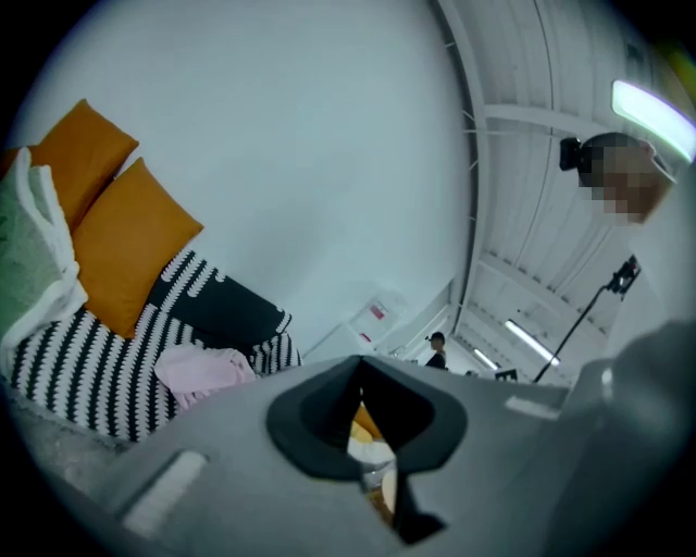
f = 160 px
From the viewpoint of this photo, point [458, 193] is 66.9in away.
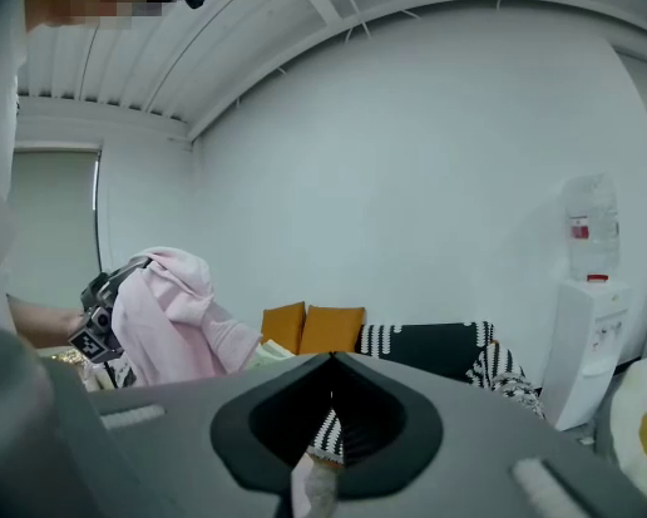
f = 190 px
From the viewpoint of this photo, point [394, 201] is 47.0in away.
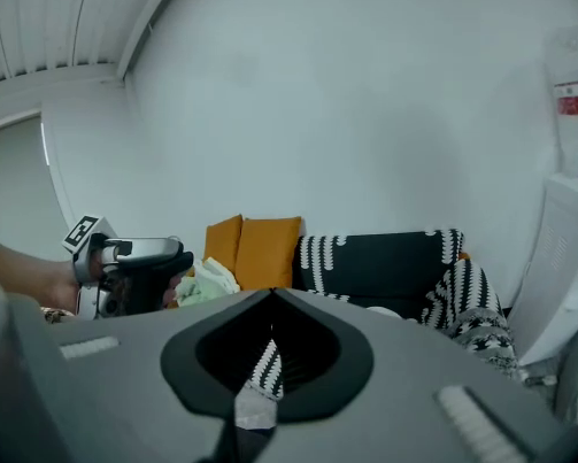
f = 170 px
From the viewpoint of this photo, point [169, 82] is 41.5in away.
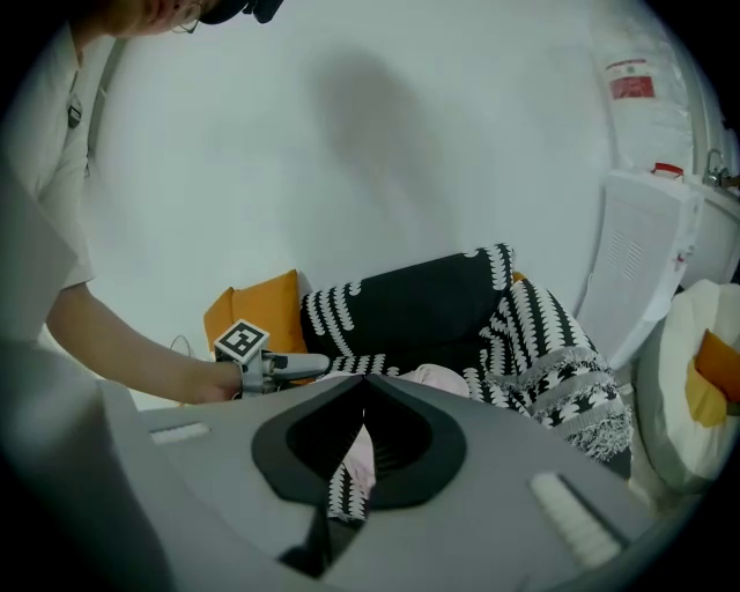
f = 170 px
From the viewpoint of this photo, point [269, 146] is 17.7in away.
